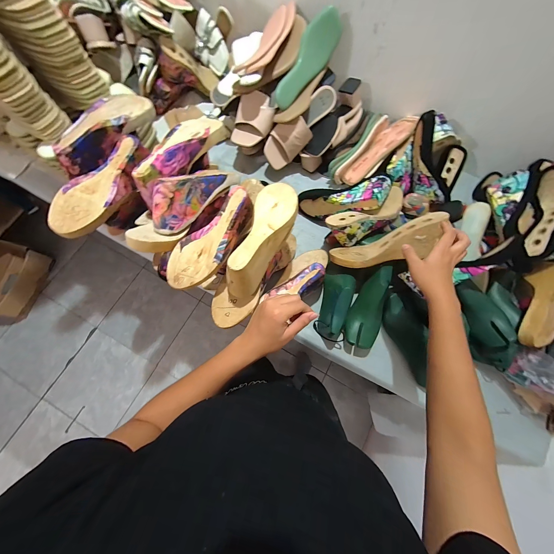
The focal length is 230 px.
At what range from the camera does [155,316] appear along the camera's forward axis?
4.198 ft

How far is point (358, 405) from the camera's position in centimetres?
118.7

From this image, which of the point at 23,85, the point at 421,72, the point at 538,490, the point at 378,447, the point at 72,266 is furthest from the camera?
the point at 72,266

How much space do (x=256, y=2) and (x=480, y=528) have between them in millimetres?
1144

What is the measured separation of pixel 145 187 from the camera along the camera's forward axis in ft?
1.381

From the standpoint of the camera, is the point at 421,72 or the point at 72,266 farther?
the point at 72,266

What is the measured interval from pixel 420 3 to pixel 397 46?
7.7cm

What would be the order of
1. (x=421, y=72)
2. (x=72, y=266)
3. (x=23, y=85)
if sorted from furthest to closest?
1. (x=72, y=266)
2. (x=421, y=72)
3. (x=23, y=85)

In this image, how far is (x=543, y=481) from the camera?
0.509 meters

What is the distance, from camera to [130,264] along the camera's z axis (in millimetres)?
1405

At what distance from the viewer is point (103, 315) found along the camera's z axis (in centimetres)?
134.5

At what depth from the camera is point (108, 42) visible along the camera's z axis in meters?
0.644

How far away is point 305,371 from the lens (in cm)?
124.8

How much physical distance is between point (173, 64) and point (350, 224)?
0.668 m

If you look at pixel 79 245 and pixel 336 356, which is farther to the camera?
pixel 79 245

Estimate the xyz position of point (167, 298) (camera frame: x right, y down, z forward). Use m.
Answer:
(-0.605, 0.121, 1.290)

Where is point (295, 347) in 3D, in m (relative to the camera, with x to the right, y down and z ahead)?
(0.101, 0.387, 1.273)

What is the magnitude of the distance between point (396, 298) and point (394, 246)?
0.132 m

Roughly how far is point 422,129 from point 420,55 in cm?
26.8

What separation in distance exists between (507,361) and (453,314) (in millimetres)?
307

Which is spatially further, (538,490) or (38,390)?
(38,390)

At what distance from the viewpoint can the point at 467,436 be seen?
0.923 feet

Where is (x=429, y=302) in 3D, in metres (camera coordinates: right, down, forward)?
(0.242, 0.040, 0.370)
